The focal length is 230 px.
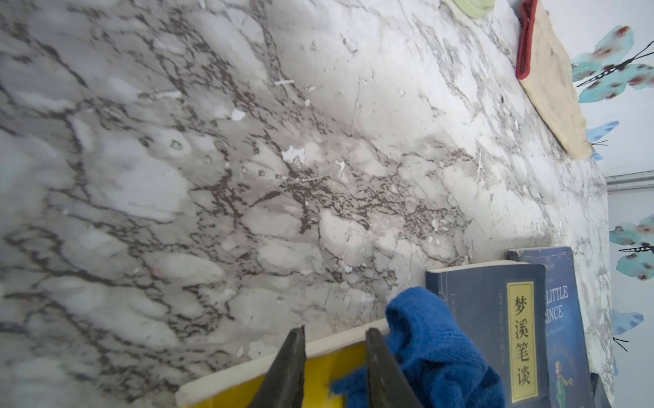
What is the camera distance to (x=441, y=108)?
0.19 meters

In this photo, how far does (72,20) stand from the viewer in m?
0.08

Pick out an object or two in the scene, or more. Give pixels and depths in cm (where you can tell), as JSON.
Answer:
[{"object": "dark blue book", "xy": [487, 310], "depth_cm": 17.8}, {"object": "yellow cover", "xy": [329, 374], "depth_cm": 9.5}, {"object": "cloth", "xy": [431, 339]}]

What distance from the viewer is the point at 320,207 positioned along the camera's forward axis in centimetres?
12.2

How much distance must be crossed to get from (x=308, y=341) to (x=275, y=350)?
0.02 metres

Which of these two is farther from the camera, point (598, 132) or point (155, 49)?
point (598, 132)

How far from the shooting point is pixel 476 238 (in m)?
0.20

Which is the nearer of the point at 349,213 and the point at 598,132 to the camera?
the point at 349,213

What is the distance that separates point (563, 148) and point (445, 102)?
13.06 inches

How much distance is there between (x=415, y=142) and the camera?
167 millimetres

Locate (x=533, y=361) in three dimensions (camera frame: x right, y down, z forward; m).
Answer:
(0.172, 0.121, 0.193)

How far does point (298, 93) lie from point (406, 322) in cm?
11.4

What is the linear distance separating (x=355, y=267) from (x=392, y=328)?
0.04 m

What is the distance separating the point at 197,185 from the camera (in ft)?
0.30

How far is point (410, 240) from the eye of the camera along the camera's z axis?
0.16m

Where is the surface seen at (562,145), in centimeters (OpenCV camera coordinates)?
(37.3, -9.3, 36.7)

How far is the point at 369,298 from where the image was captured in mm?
135

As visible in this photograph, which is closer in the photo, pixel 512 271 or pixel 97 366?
pixel 97 366
